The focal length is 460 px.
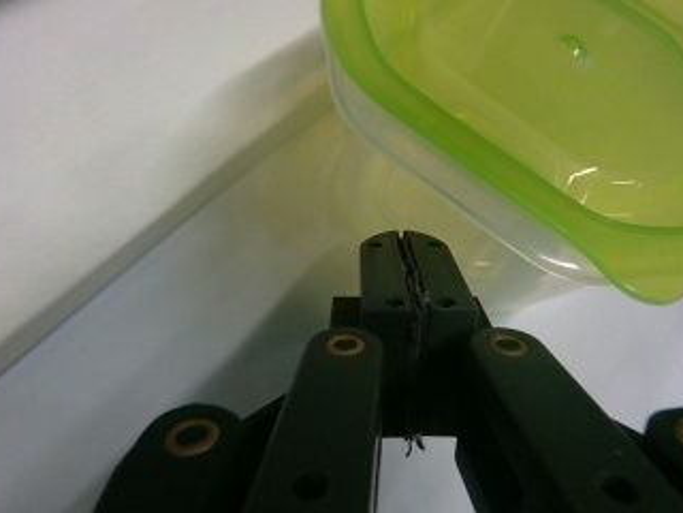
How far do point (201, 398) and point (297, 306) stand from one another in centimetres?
3.2

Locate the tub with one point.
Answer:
(564,118)

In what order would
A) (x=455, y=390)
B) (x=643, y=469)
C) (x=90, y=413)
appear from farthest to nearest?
(x=90, y=413) → (x=455, y=390) → (x=643, y=469)

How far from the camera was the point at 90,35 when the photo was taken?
0.431 feet

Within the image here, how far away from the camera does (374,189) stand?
0.142 meters

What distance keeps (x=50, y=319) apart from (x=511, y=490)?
0.097 m

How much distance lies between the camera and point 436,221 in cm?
13.4

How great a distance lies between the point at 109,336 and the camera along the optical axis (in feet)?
0.356

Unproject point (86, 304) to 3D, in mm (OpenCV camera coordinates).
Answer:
(-60, 11, 111)

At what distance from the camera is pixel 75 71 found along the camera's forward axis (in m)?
0.125

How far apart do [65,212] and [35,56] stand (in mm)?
50

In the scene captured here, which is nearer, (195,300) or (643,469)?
(643,469)

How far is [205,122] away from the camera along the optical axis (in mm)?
125

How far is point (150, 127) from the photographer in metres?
0.122

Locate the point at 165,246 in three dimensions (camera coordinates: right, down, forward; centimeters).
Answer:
(-4.5, -0.2, 12.1)

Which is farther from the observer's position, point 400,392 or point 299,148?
point 299,148

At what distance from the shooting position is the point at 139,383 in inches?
4.15

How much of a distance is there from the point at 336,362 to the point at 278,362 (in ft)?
0.166
